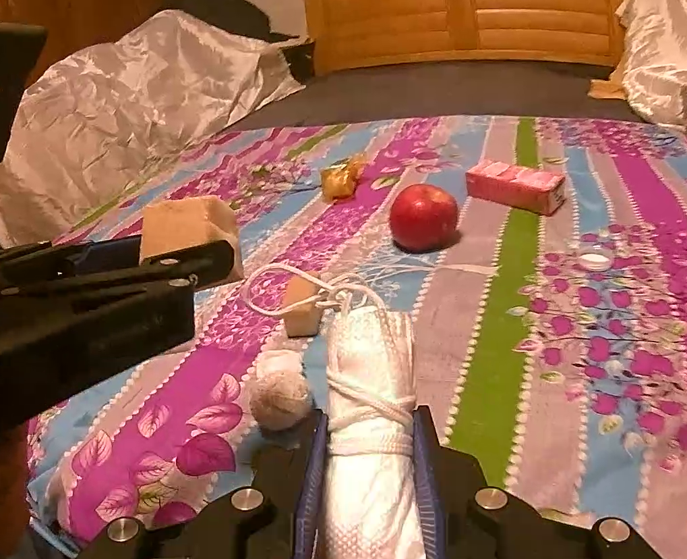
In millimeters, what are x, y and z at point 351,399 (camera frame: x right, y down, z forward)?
(2, 33, 111)

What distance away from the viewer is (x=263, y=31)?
1.835m

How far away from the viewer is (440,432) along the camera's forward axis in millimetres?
257

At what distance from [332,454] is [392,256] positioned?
1.185 ft

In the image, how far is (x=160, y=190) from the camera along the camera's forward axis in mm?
848

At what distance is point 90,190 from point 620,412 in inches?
57.78

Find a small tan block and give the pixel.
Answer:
(303, 304)

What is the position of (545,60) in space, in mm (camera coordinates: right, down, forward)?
(834, -954, 1434)

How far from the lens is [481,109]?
95.0 cm

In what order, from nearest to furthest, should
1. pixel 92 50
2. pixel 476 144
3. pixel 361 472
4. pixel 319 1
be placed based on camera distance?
pixel 361 472 → pixel 476 144 → pixel 92 50 → pixel 319 1

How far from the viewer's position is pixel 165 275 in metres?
0.135

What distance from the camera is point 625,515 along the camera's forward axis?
0.165 m

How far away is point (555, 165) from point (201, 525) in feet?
2.258

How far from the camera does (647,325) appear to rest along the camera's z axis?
281 mm

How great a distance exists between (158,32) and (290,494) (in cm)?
197.6

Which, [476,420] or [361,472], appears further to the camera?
[476,420]

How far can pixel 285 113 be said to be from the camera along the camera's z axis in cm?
131.0

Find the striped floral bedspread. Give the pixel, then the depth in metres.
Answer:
(673,327), 0.269 metres

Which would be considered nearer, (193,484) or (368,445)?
(368,445)
